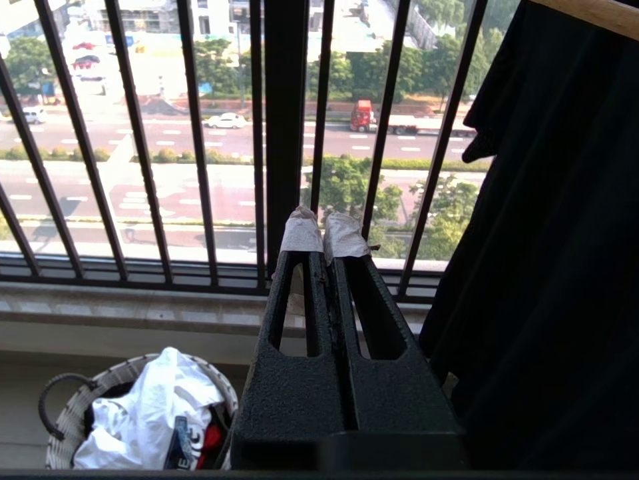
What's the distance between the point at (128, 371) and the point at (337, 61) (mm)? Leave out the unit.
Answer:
805
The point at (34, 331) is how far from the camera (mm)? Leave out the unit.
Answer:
1180
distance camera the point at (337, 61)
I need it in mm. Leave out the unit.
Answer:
813
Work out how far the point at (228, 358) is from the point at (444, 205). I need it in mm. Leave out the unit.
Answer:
735
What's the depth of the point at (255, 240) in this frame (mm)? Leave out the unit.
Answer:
1144
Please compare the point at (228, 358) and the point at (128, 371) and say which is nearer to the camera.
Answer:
point at (128, 371)
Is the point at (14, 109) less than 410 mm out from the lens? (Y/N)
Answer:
N
